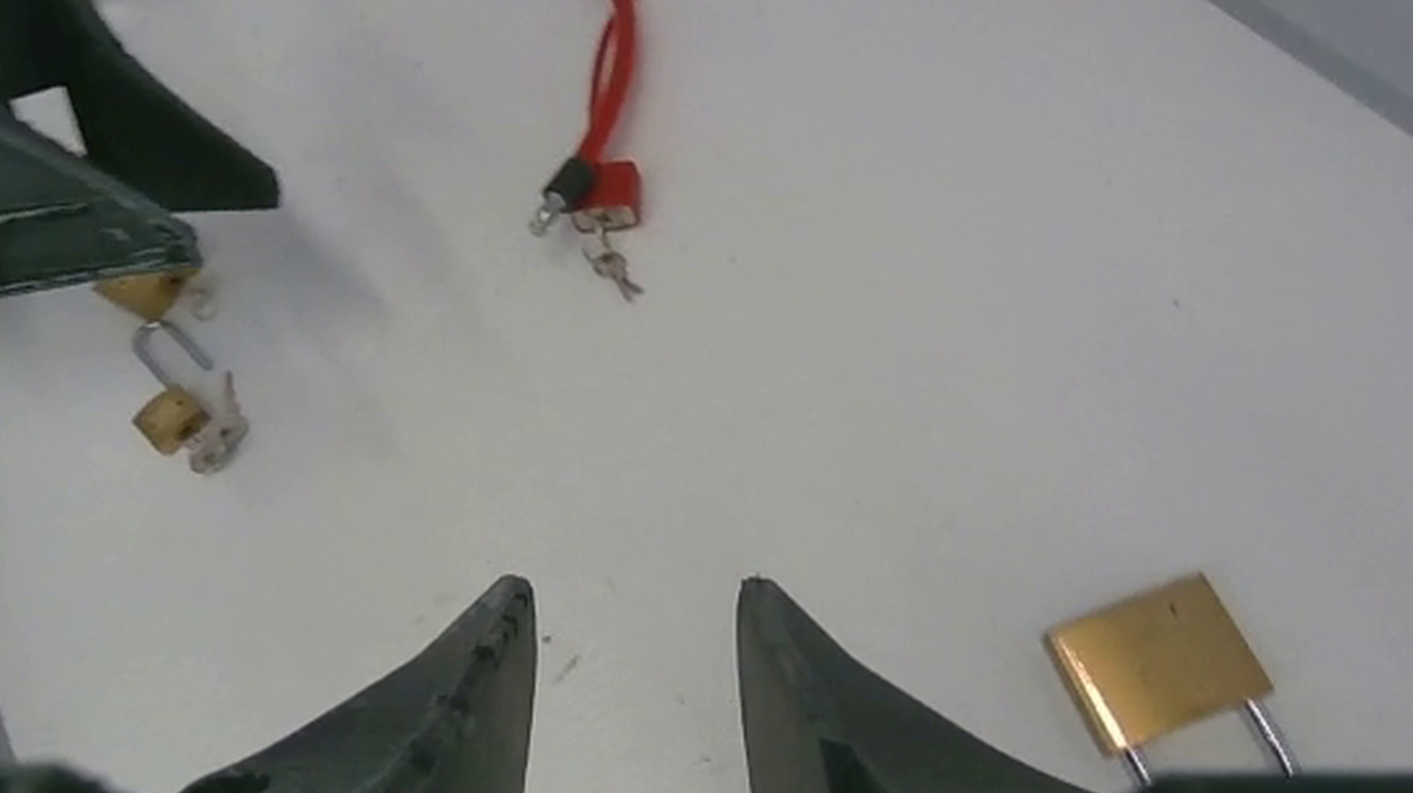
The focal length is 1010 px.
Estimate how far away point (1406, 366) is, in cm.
42.3
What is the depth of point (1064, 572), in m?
0.411
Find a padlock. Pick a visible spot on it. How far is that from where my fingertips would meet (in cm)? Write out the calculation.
Where the fingertips would meet: at (637, 599), depth ≈ 14.9 cm
Padlock: at (1159, 660), depth ≈ 37.5 cm
Forward = object depth - fingertip depth = 37.5 - 14.9 = 22.6 cm
Right of the fingertips ≈ 19.5 cm
Down from the fingertips ≈ 5.0 cm
Total distance = sqrt(forward^2 + right^2 + down^2) = sqrt(22.6^2 + 19.5^2 + 5.0^2) = 30.3 cm
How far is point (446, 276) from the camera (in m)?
0.527
